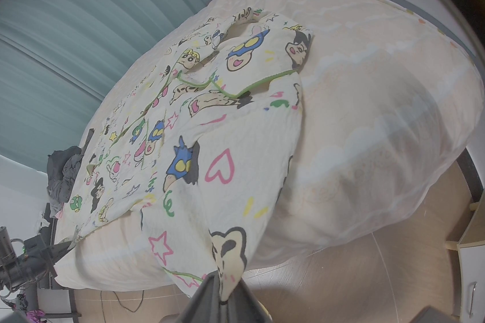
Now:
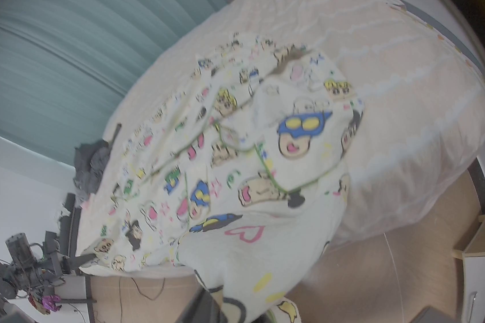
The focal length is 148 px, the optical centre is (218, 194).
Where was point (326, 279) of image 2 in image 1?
[311, 283]
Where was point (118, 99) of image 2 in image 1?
[96, 104]
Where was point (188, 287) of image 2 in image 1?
[167, 298]
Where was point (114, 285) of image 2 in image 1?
[96, 297]
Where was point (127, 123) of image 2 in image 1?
[98, 127]
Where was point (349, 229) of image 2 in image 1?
[325, 231]
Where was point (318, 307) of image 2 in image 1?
[304, 314]
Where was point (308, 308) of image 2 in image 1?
[293, 315]
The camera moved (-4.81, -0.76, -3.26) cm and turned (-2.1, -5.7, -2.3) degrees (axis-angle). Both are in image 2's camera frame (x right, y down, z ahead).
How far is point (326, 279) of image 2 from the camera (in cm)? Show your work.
Match in image 1: (311, 283)
Lens distortion: too large to triangulate
Estimated depth ≈ 38.2 cm
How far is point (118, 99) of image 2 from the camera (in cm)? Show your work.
Match in image 1: (96, 104)
Lens distortion: too large to triangulate
Estimated depth ≈ 129.2 cm
